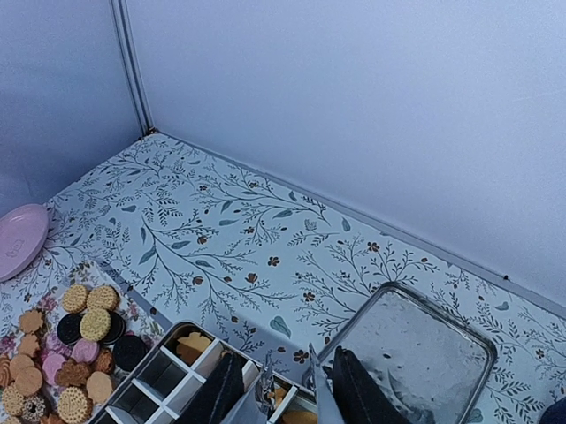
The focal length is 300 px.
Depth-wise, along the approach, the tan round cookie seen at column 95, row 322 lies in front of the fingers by 6.3 inches.
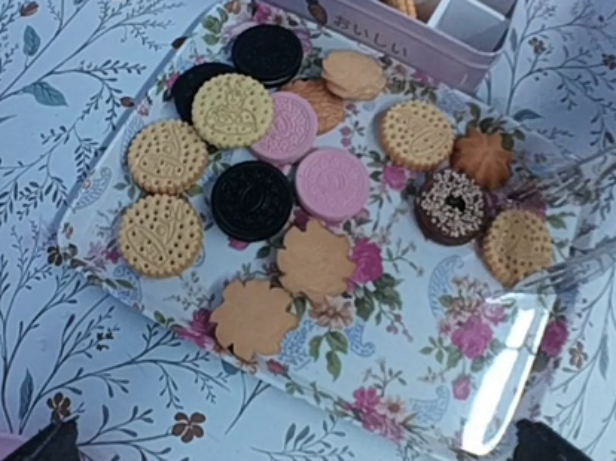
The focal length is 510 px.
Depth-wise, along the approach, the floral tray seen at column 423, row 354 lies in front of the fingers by 5.7 inches.
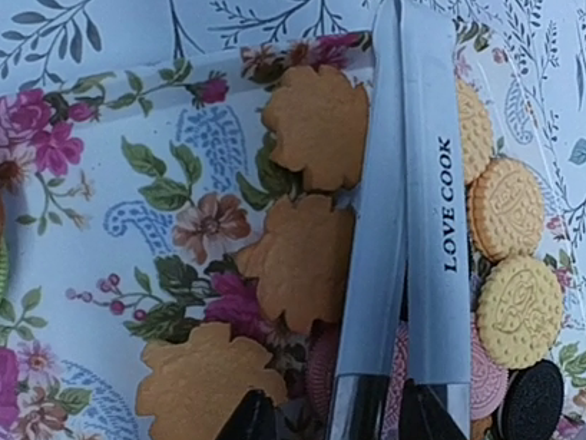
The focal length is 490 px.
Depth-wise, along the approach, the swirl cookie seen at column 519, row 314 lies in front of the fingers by 2.9 inches.
